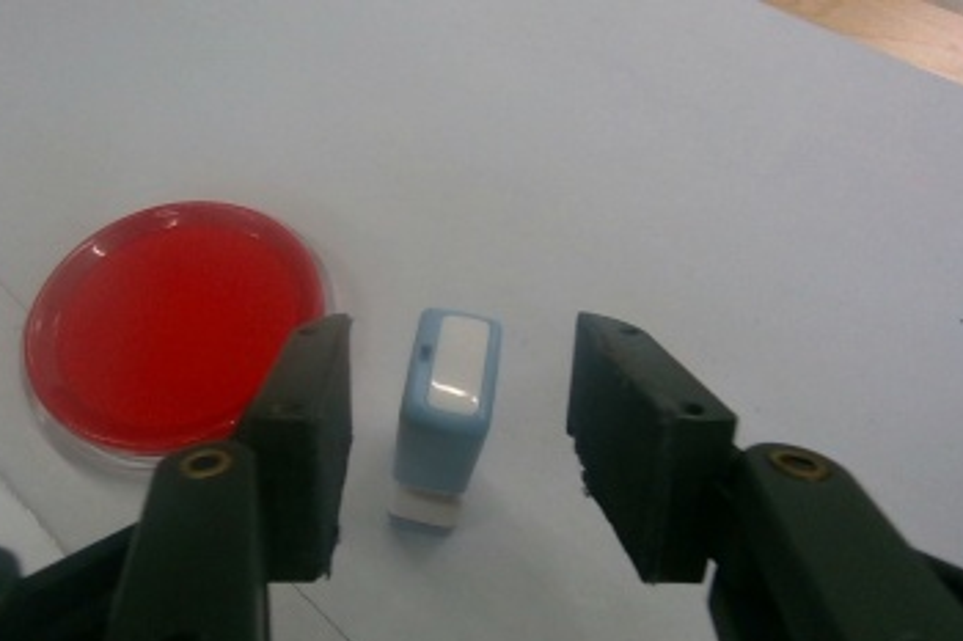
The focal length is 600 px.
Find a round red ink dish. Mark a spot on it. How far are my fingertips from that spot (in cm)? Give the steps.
Where the fingertips would meet: pixel (456, 364), depth ≈ 11.2 cm
Round red ink dish: pixel (169, 323), depth ≈ 15.5 cm
Ahead = object depth − fingertip depth = 15.5 − 11.2 = 4.3 cm
Right of the fingertips ≈ -7.1 cm
Down from the fingertips ≈ -0.8 cm
Straight-line distance = √(ahead² + right² + down²) = √(4.3² + (-7.1)² + (-0.8)²) = 8.3 cm
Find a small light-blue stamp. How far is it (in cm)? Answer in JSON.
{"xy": [449, 400], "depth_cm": 10.7}
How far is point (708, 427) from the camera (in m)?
0.069
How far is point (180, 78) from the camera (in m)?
0.225
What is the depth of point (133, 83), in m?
0.223
